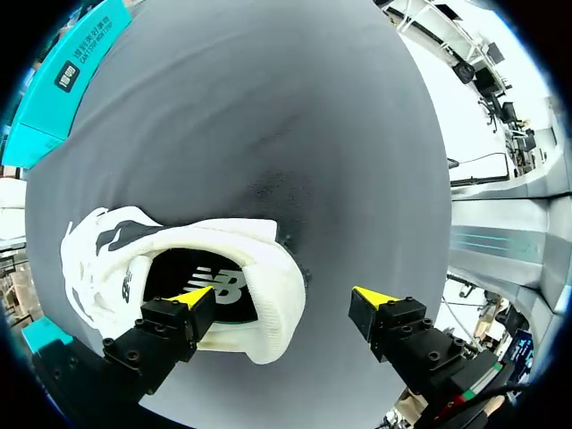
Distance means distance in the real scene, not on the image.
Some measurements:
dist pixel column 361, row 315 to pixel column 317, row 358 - 168mm
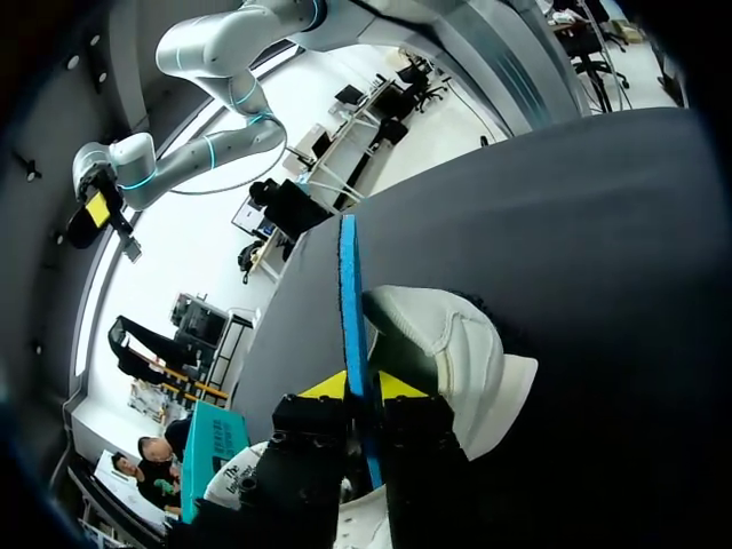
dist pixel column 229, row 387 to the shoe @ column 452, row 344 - 3319mm
